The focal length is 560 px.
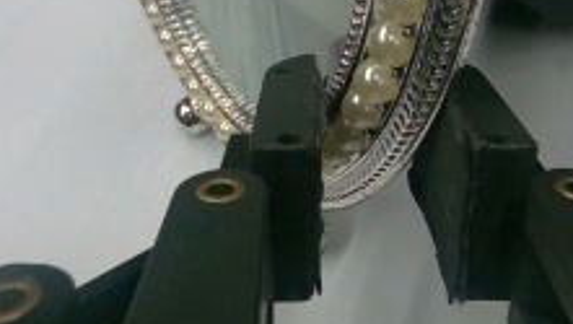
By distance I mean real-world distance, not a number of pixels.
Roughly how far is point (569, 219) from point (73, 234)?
0.478 feet

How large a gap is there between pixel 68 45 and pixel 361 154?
0.163 m

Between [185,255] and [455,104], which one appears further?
[455,104]

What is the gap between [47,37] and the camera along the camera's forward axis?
23.1 cm

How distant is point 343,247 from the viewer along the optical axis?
144 millimetres

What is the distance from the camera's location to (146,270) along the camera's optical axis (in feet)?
0.211

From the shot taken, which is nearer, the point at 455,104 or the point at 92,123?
the point at 455,104

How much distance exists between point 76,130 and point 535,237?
16.4 cm

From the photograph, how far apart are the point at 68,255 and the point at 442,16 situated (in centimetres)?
13.4

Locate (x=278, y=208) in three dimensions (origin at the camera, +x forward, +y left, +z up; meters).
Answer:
(0.083, 0.001, -0.007)

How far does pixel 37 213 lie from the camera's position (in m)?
0.184

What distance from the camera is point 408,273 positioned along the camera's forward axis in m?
0.135

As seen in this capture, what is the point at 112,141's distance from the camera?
18.9 cm

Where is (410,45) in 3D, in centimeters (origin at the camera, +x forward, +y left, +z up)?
(8.6, -2.0, 1.8)

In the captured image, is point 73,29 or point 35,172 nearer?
point 35,172

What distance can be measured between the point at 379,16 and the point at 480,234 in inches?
1.44

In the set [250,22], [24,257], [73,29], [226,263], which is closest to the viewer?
[226,263]

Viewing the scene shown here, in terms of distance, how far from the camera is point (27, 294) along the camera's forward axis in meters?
0.064

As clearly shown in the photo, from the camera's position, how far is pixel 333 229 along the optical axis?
14.7 cm

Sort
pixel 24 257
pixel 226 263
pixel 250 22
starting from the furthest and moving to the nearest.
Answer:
pixel 24 257 → pixel 250 22 → pixel 226 263

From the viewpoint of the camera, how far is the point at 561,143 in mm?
138

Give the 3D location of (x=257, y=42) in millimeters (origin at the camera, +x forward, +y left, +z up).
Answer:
(135, 7, 29)
